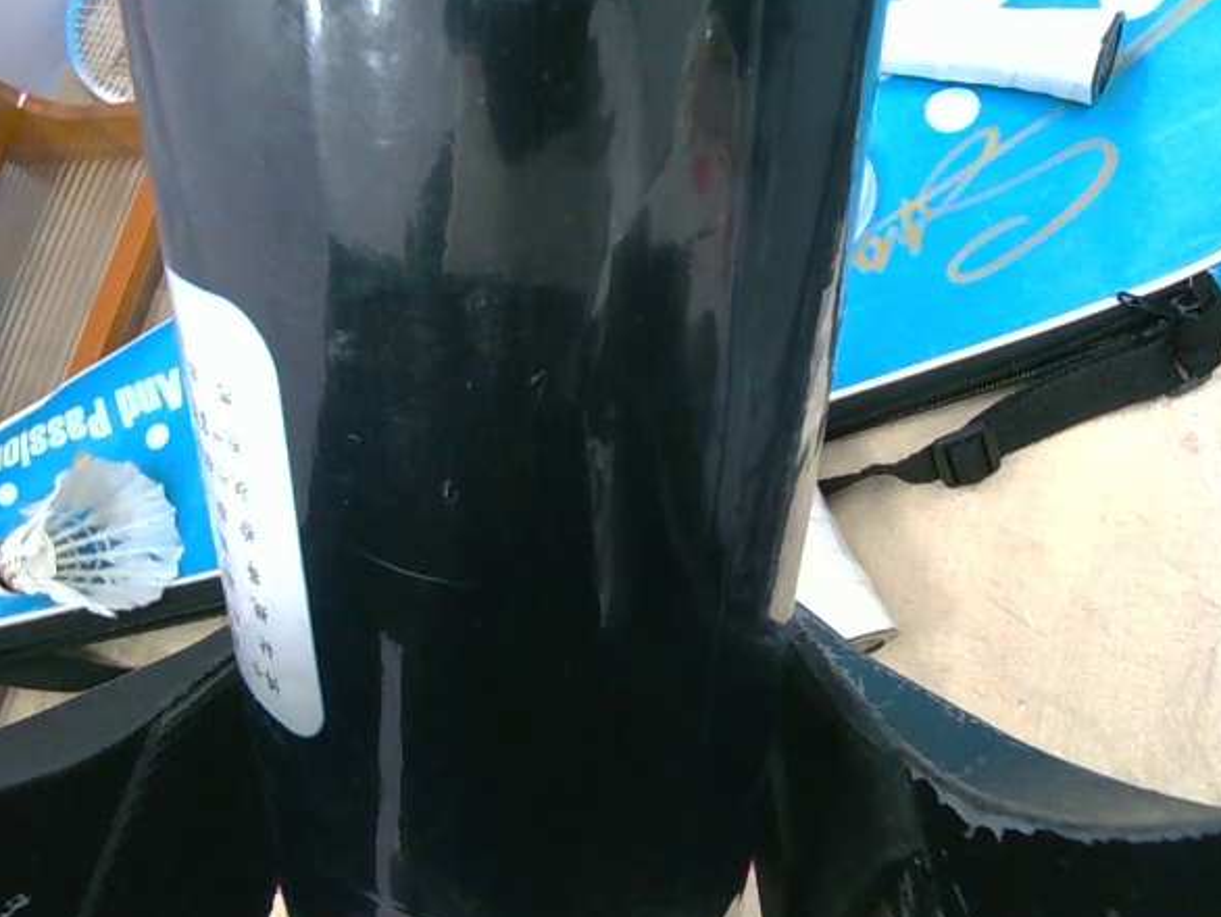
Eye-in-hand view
1. Which lies at a shorter distance from the camera: the white feather shuttlecock or the white label?
white label
2. I'm curious how wide the white feather shuttlecock is. Use centimetres. Leave out the unit.
6.1
3. In this picture, how far from the camera is the long black tube (centimetres)? Leave out the unit.
6.0
